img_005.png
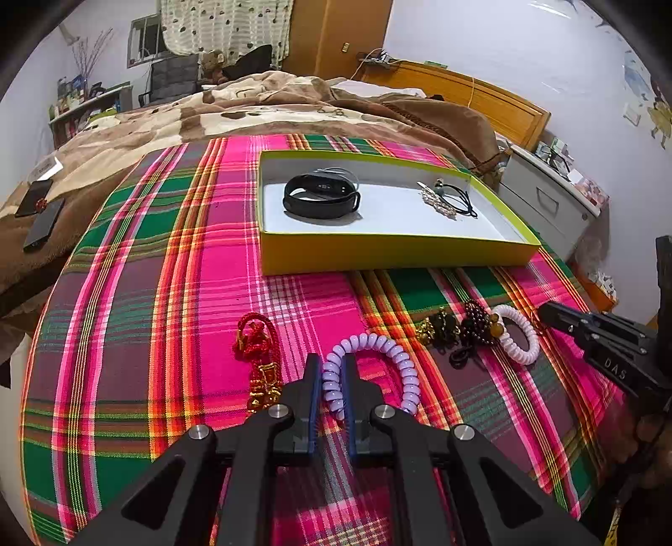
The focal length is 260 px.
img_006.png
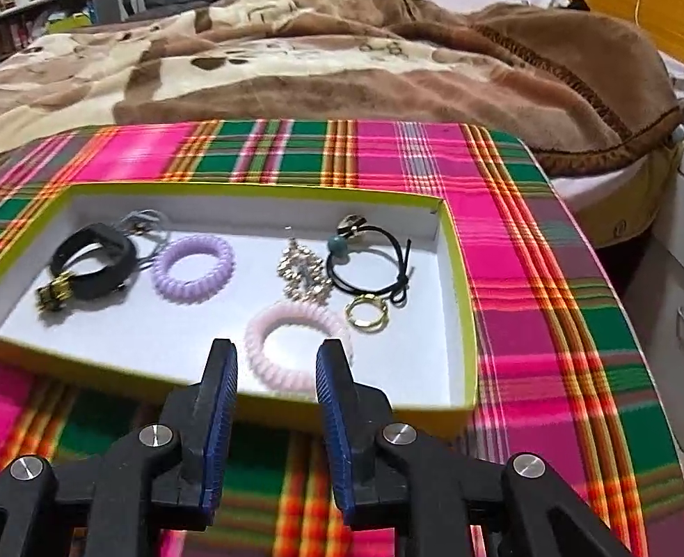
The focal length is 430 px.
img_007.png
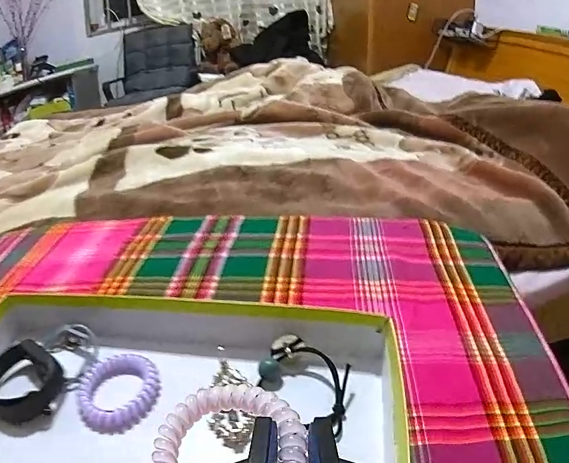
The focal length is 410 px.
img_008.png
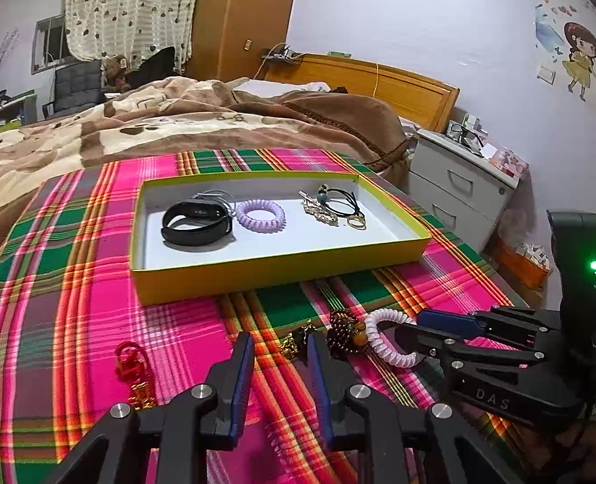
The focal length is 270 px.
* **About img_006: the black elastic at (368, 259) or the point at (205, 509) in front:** The point at (205, 509).
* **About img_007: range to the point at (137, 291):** 31cm.
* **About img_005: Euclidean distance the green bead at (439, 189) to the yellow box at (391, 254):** 17cm.
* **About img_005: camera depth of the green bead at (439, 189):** 28cm.
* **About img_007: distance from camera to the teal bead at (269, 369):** 22cm.
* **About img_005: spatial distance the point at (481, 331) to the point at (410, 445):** 11cm.
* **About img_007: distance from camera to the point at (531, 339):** 25cm.
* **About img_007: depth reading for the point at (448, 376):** 22cm.
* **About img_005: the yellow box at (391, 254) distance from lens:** 17cm.
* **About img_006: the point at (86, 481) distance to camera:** 6cm.
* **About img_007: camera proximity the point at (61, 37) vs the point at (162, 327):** The point at (162, 327).
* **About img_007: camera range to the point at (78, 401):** 20cm.
